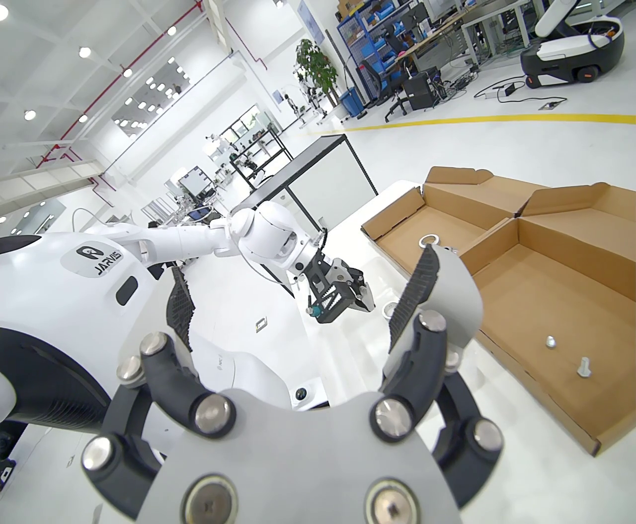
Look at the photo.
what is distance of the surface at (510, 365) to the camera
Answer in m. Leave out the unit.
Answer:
0.336
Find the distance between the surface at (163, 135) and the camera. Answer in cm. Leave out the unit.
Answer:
547.2
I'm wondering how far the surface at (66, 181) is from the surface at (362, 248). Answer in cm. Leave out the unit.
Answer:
681.7
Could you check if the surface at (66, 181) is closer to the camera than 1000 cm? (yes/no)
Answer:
Yes.
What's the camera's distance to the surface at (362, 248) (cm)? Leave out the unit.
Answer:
77.8
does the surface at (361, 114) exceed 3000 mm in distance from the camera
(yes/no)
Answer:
Yes.
